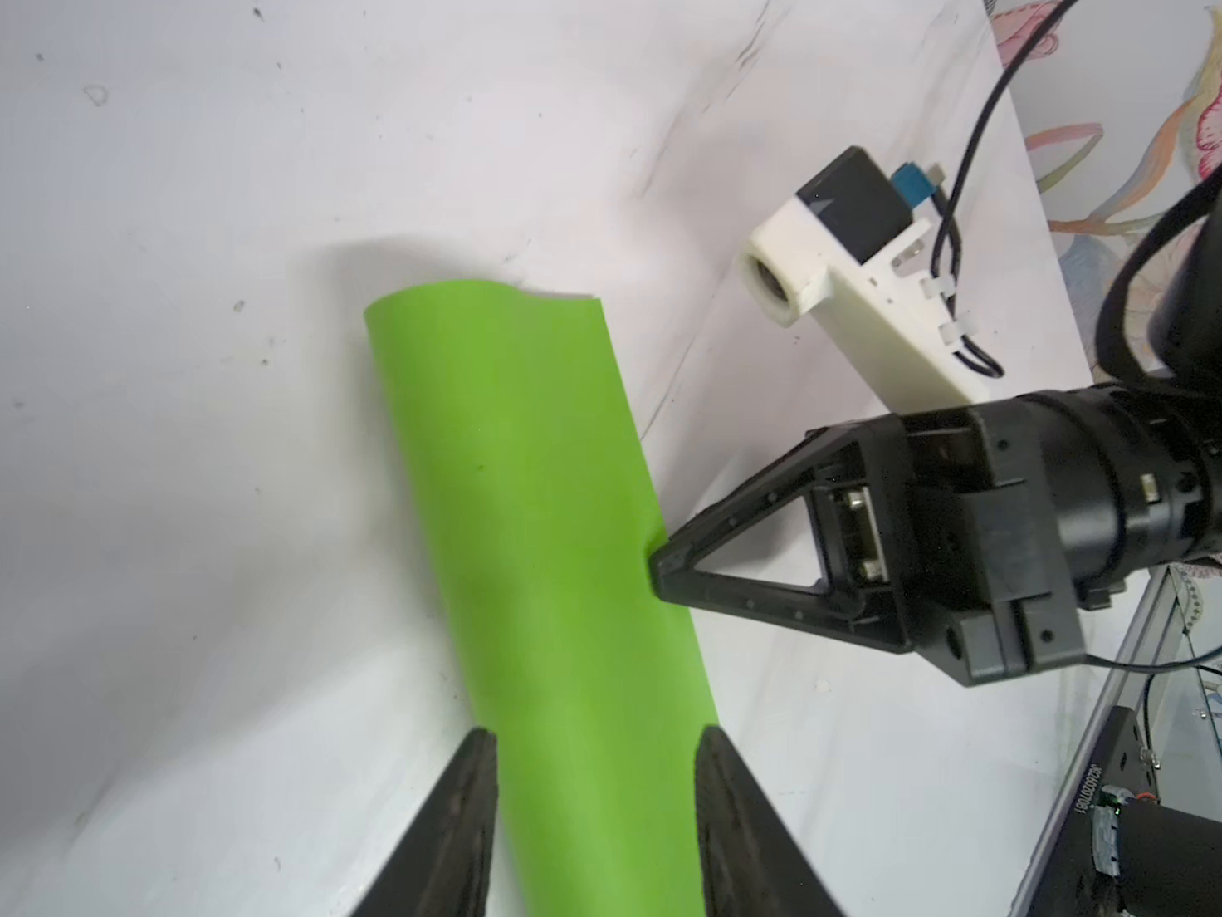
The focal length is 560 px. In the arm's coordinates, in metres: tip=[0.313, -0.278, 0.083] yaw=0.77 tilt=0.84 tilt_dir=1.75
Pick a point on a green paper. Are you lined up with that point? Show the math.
Green paper: at (497, 363)
Going straight down, the gripper lands at: (459, 695)
Offset right in the picture ≈ 0.002 m
Offset up in the picture ≈ 0.082 m
Picture right, in the arm's axes = (cos(yaw), sin(yaw)) = (cos(0.77), sin(0.77)) = (0.718, 0.696)
Picture up, in the arm's axes = (-sin(yaw), cos(yaw)) = (-0.696, 0.718)
Move = offset right × picture right + offset up × picture up = 0.002 × (0.718, 0.696) + 0.082 × (-0.696, 0.718) = (-0.056, 0.060) m
Goal = tip + move = (0.313, -0.278) + (-0.056, 0.060) = (0.257, -0.218) m
Distance to move = √((-0.056)² + 0.060²) = 0.082 m
Lined up (within 0.02 m)? 0.082 ≥ 0.02, so no
